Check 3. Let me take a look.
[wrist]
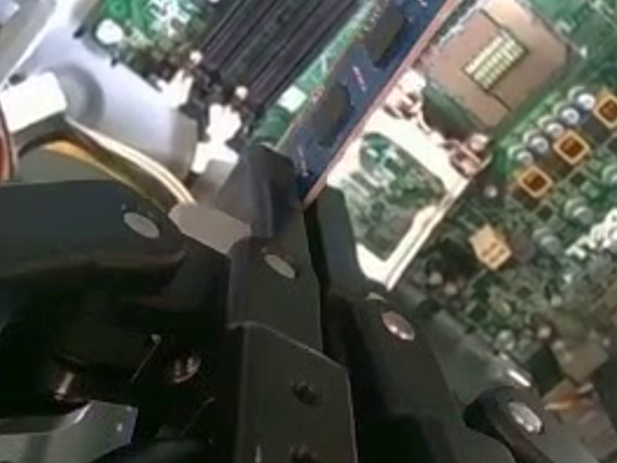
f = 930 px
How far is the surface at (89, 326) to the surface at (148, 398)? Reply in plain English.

~12 mm

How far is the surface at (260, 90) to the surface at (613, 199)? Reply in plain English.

Looks like 145 mm.

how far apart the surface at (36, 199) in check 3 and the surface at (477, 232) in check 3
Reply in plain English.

Somewhere around 283 mm.

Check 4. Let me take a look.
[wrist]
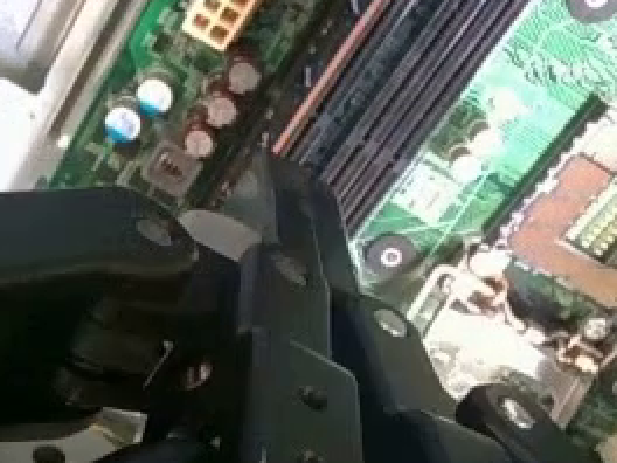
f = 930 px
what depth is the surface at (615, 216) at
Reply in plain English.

The camera is 224 mm from the surface at (615, 216).

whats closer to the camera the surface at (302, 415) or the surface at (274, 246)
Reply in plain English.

Going with the surface at (302, 415).

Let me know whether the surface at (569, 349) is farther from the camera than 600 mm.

No

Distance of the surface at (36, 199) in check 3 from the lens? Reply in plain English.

Maybe 101 mm.

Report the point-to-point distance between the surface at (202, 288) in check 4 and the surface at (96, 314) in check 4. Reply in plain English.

The distance is about 16 mm.

